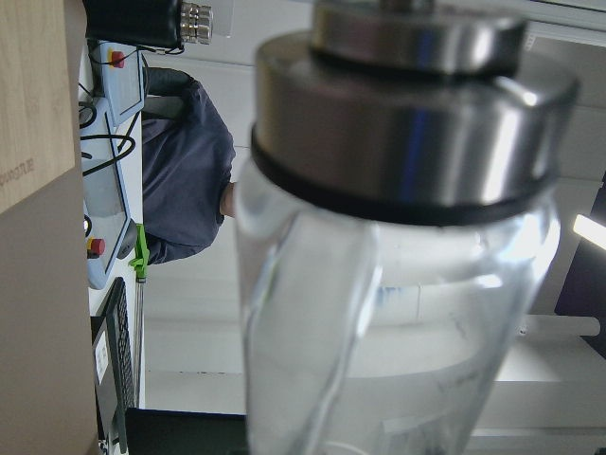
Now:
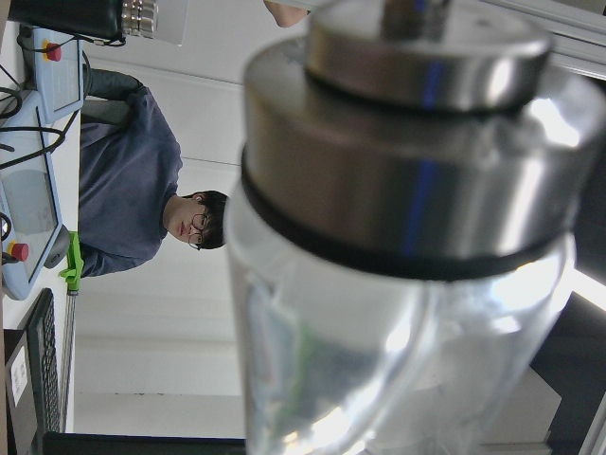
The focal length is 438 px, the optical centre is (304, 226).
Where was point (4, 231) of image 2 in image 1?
[85, 229]
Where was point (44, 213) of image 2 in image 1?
[115, 210]
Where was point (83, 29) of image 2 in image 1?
[145, 40]
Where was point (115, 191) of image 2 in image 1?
[174, 183]
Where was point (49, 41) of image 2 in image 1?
[113, 50]
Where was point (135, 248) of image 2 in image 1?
[195, 236]
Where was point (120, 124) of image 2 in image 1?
[176, 119]
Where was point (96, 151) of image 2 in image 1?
[156, 145]
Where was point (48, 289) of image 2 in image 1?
[120, 278]
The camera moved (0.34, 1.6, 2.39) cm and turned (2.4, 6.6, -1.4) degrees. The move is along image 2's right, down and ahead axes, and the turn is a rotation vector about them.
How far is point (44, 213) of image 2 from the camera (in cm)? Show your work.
In image 1: (115, 210)
Lens distortion: small
Corrected for the turn = (115, 210) rotated by (-2.4, -6.6, 1.4) degrees = (52, 222)
Parallax in y = 222 − 213 = 9 px, too small to triangulate
Estimated depth ≈ 80.5 cm
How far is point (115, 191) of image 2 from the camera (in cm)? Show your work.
In image 1: (174, 183)
Lens distortion: small
Corrected for the turn = (174, 183) rotated by (-2.4, -6.6, 1.4) degrees = (118, 196)
Parallax in y = 196 − 191 = 5 px, too small to triangulate
Estimated depth ≈ 136.6 cm
